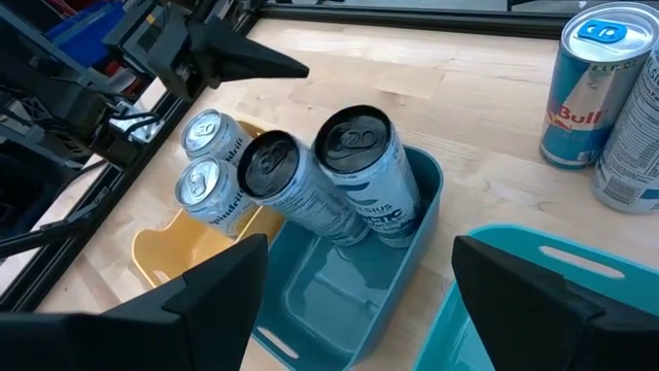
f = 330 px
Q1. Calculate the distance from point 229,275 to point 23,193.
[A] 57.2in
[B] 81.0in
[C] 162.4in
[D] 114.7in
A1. [D]

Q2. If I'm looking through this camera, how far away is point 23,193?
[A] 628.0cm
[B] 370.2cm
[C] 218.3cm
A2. [C]

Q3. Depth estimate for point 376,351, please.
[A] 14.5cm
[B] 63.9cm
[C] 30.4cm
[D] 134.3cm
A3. [C]

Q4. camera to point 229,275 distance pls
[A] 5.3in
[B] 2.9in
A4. [B]

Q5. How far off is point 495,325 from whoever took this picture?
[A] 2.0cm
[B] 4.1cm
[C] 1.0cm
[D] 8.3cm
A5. [D]

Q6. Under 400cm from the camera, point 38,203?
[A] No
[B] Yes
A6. [B]

